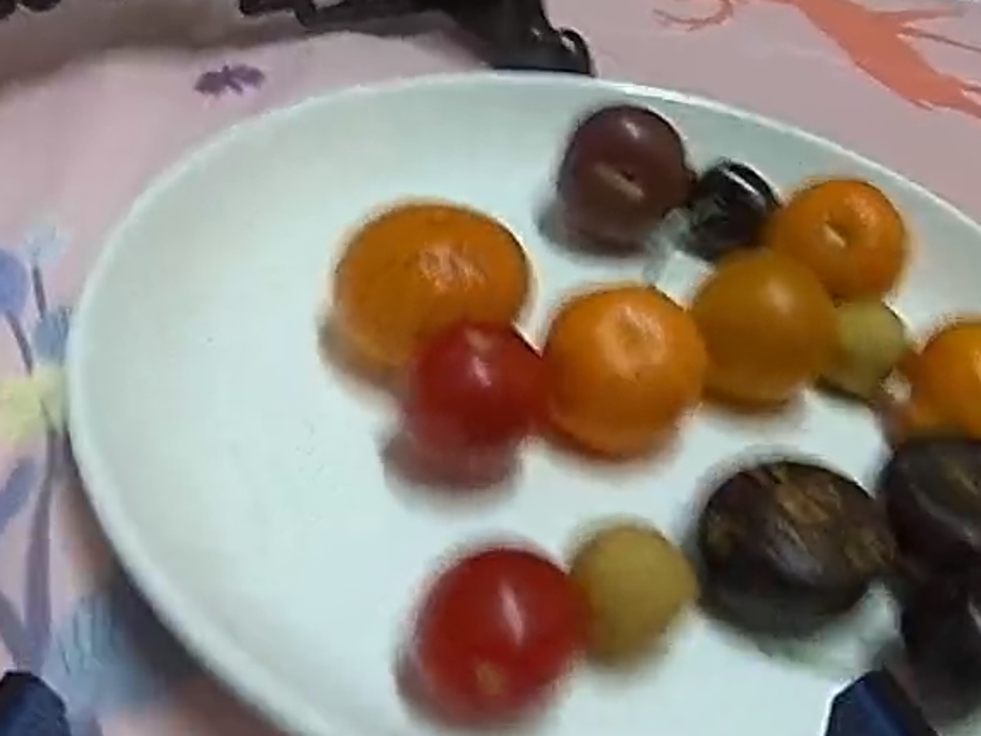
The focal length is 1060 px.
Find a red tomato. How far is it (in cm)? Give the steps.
Position in the image: (505, 616)
Opposite edges: (437, 711), (550, 560)
Span in pixels = sqrt((550 - 437)**2 + (711 - 560)**2) = 189 px
Physical span ~ 3.1 cm
Distance = focal length * physical span / span in pixels = 1060 * 3.1 / 189 = 17.4 cm
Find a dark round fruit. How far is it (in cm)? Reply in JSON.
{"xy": [789, 537], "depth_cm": 19.1}
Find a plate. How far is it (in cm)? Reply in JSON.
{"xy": [247, 500], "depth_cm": 20.9}
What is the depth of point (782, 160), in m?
0.314
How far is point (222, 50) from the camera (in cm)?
38.4
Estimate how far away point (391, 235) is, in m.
0.233
